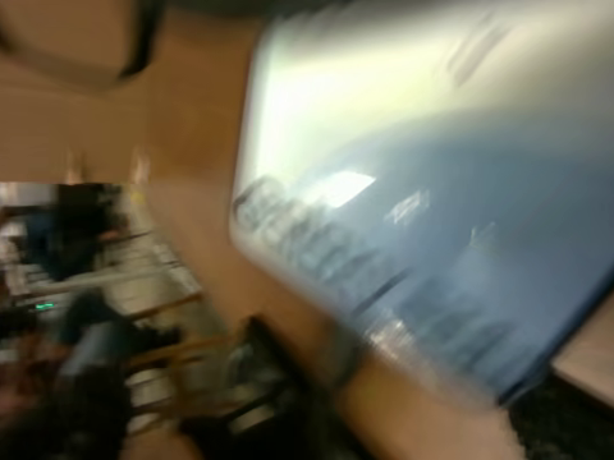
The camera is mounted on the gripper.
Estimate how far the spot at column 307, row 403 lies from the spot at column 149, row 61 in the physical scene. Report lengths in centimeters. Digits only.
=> 62.5
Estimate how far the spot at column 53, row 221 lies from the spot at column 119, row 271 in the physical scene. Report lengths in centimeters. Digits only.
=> 67.4
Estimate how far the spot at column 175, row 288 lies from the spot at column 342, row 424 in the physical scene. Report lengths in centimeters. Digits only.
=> 288.4
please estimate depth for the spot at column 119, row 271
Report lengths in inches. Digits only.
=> 139.7
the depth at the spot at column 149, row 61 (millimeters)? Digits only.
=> 730
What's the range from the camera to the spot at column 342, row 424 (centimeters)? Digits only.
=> 41.3
